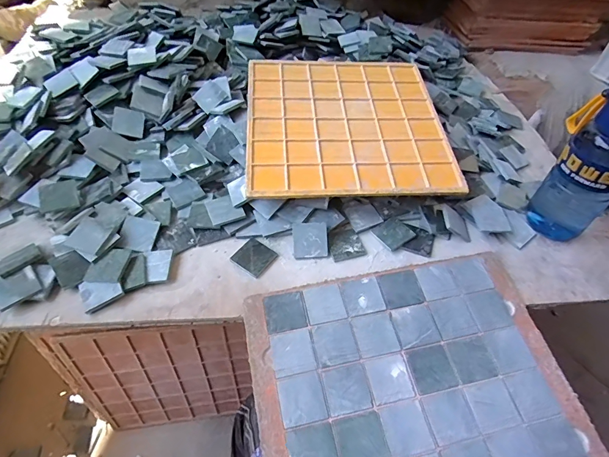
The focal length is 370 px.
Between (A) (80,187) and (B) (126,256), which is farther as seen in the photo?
(A) (80,187)

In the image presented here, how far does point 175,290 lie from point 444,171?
0.42 metres

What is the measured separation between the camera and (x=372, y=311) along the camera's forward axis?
46.2 centimetres

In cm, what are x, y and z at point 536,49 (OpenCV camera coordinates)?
(71.2, -55.0, 110.9)

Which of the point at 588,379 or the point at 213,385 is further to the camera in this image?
the point at 588,379

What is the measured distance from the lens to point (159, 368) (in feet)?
2.23

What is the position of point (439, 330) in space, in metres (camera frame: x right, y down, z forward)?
(0.168, 0.127, 0.451)

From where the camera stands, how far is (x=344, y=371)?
42.3 centimetres

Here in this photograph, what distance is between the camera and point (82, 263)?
490 millimetres

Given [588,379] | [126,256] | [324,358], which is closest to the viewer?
[324,358]

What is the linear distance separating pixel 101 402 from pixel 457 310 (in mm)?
704

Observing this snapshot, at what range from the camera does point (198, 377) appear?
2.352 feet

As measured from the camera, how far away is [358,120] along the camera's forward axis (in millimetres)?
598

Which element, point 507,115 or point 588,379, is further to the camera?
point 588,379

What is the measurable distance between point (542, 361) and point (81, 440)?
894 millimetres

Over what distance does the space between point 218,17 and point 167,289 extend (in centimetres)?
68.3

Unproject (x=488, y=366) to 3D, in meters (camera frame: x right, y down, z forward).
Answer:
(0.219, 0.165, 0.430)

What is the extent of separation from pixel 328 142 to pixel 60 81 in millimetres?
475

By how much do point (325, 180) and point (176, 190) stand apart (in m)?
0.24

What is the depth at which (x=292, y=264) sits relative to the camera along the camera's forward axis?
1.705 ft

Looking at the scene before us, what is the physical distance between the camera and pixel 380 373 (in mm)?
422

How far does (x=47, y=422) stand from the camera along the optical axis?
0.81m

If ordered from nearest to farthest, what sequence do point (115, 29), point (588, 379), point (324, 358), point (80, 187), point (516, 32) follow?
point (324, 358), point (80, 187), point (115, 29), point (588, 379), point (516, 32)
